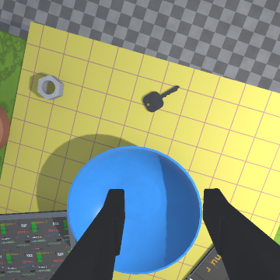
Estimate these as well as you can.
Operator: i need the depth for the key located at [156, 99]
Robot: The depth of the key located at [156, 99] is 35.6cm.
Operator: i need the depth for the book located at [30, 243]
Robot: The depth of the book located at [30, 243] is 38.7cm.
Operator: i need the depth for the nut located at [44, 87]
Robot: The depth of the nut located at [44, 87] is 36.5cm.
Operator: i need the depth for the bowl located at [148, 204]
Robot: The depth of the bowl located at [148, 204] is 38.1cm.
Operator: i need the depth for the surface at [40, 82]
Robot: The depth of the surface at [40, 82] is 35.5cm.
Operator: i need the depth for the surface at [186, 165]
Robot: The depth of the surface at [186, 165] is 37.0cm.
